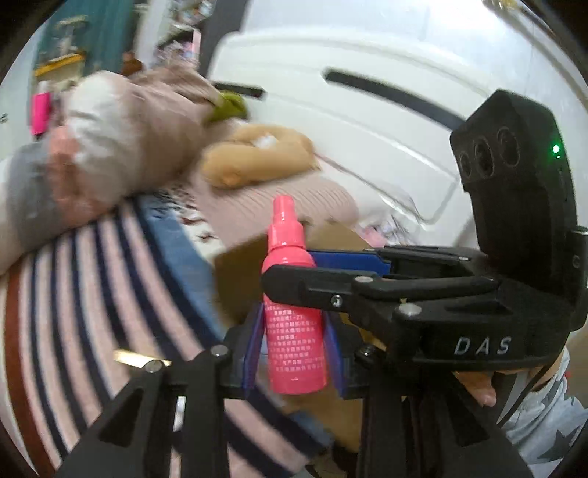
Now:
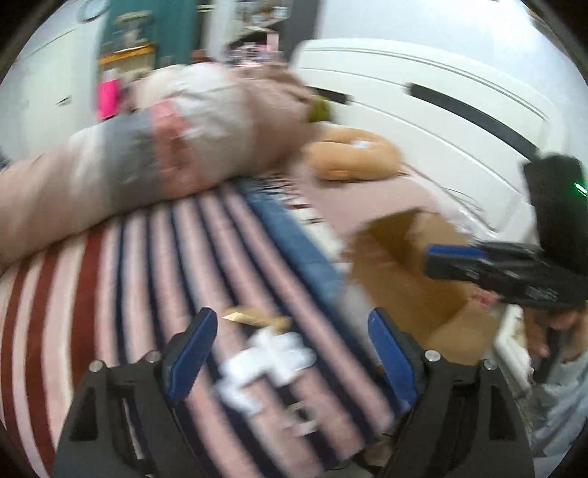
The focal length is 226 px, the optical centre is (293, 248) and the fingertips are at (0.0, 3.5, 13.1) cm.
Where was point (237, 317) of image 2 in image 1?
[122, 360]
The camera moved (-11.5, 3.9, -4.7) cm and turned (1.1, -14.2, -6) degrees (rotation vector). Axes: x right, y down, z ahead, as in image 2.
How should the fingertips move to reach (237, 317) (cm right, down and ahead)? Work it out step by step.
Match in image 1: (122, 360)
Lens distortion: too large to triangulate
Depth: about 32.1 cm
Right of the camera: about -8.3 cm
Down from the camera: about 10.3 cm
Offset = (right, down, depth) - fingertips = (-8.3, 10.3, 32.1) - (0.0, 3.5, 13.1) = (-8.3, 6.8, 19.0) cm
Is that point where the fingertips would close? no
